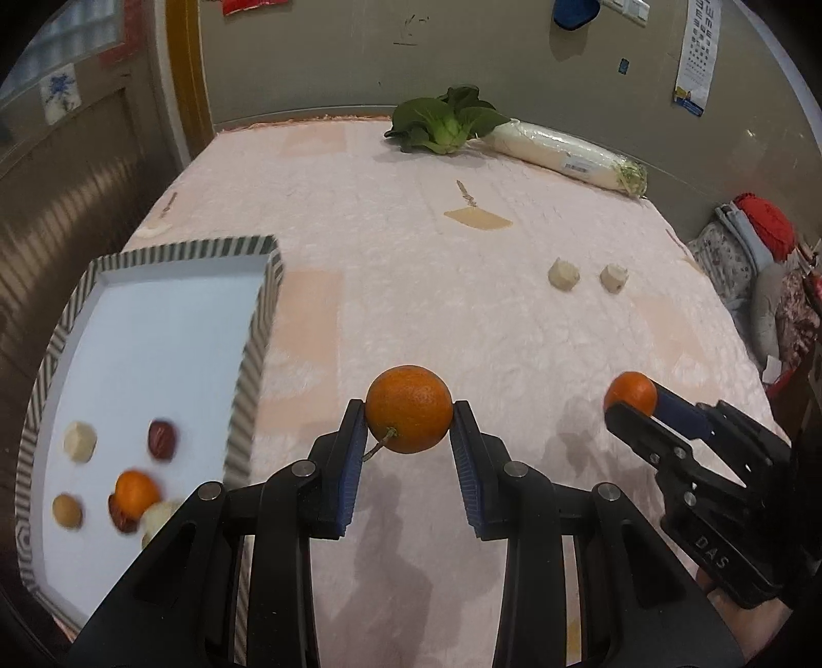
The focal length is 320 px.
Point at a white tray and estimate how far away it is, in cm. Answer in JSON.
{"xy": [152, 337], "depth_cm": 19.7}
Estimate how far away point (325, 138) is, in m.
0.42
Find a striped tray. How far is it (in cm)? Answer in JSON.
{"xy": [238, 434], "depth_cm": 14.6}
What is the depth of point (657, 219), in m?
0.41
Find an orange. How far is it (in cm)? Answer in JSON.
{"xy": [409, 400], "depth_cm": 10.5}
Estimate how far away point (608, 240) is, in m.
0.34
